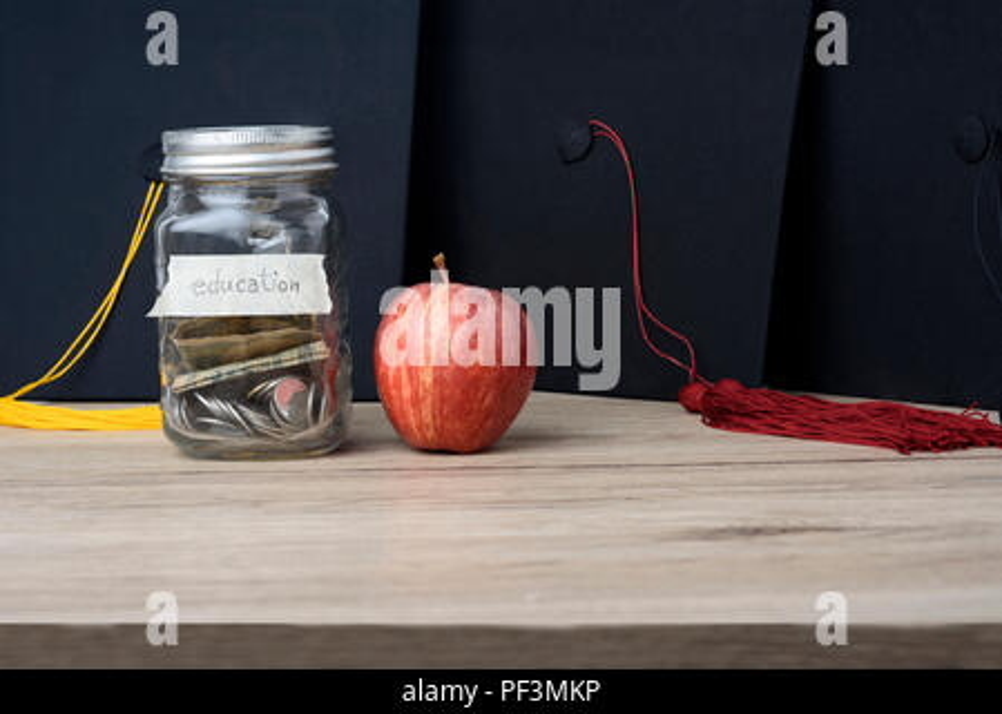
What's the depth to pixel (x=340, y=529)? Looks like 71.7cm.
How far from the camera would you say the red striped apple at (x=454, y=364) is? Looks like 82.2cm.
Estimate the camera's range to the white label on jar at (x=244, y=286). Roughly 81.3cm from the viewpoint.
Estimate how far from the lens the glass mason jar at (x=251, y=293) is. Around 81.3cm.
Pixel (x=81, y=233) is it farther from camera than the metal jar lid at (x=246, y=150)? Yep.
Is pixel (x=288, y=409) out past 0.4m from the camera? Yep.
